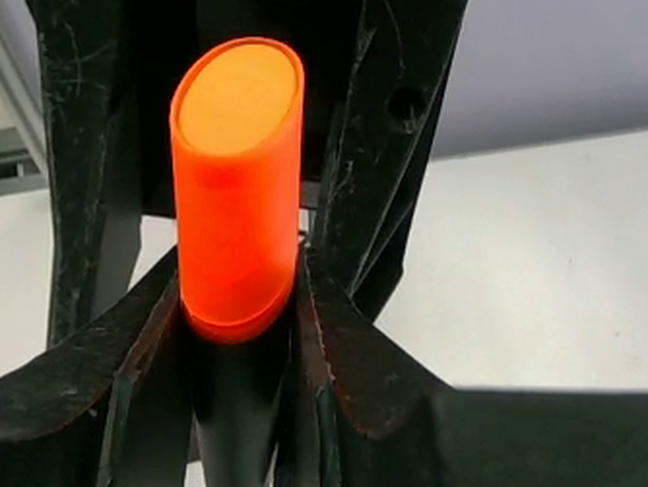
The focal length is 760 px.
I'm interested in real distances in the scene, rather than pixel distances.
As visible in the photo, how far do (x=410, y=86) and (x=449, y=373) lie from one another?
580 mm

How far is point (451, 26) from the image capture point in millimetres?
157

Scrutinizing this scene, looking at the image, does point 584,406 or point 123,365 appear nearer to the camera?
point 584,406

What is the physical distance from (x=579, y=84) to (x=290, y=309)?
854mm

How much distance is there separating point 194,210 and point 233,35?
3.73 inches

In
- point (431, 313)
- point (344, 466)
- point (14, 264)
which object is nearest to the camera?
point (344, 466)

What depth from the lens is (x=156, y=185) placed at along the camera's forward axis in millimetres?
196

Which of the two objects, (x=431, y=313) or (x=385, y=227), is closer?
(x=385, y=227)

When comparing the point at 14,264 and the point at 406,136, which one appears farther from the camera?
the point at 14,264

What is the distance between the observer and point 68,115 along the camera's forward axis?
0.16 metres

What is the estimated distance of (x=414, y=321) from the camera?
0.76m

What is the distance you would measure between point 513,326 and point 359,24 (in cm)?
60.9

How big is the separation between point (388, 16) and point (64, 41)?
69 mm

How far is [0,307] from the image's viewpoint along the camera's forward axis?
2.831 feet

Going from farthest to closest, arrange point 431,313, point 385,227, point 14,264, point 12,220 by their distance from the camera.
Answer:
point 12,220, point 14,264, point 431,313, point 385,227

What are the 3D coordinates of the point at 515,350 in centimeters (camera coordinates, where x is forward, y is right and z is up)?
(71.8, 17.3, -9.5)

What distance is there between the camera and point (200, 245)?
9.6 cm

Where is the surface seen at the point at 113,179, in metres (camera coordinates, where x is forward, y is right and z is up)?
(0.163, -0.046, 0.014)

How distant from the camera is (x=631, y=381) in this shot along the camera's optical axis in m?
0.68

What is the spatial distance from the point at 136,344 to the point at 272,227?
0.02m

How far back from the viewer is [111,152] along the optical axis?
0.527ft

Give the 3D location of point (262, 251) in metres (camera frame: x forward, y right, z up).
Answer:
(0.098, -0.008, -0.001)

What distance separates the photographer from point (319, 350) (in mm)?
95
